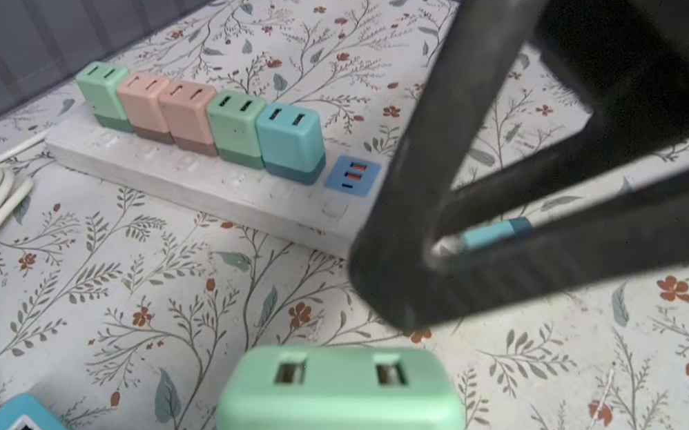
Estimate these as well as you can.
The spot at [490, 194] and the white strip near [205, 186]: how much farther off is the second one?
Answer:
roughly 8.7 inches
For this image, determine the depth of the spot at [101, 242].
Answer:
roughly 14.0 inches
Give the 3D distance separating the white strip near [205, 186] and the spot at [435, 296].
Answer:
roughly 11.4 inches
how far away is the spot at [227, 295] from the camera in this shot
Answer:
roughly 12.5 inches
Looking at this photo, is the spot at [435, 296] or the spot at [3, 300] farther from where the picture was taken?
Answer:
the spot at [3, 300]
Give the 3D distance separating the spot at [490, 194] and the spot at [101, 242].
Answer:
roughly 12.8 inches
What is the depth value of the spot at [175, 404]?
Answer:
roughly 10.8 inches
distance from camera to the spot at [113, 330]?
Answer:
roughly 12.0 inches
